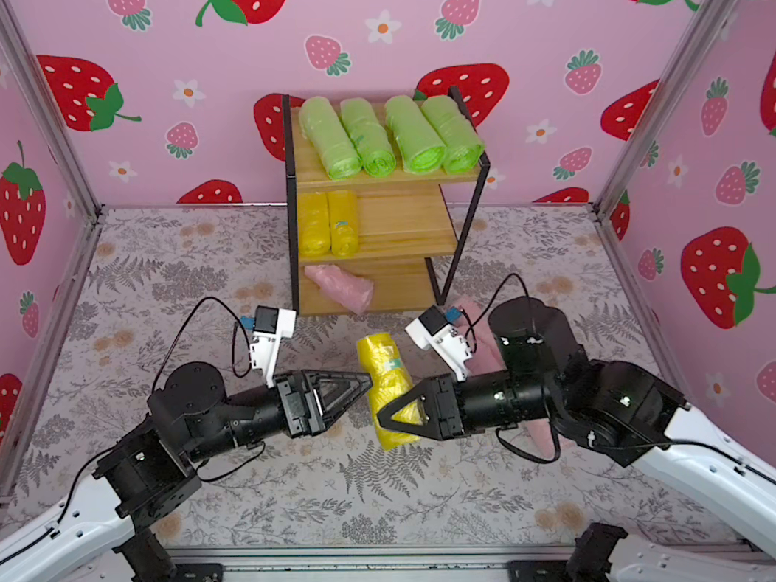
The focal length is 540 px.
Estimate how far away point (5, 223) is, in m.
0.94
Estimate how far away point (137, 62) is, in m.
0.99
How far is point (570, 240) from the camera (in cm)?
118.4
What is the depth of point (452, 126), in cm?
80.1
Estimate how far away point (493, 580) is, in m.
0.78
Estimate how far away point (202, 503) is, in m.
0.83
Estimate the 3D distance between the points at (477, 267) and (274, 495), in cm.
60.5
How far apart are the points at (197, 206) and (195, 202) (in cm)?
1.4
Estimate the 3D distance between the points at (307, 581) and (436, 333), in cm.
43.1
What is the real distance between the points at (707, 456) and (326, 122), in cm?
61.4
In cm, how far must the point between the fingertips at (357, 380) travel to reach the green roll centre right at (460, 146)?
37.0
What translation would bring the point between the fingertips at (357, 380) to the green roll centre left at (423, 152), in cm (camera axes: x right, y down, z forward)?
10.7, -29.8, 14.9
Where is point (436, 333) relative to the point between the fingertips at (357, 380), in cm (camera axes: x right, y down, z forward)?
8.9, -5.7, -1.7
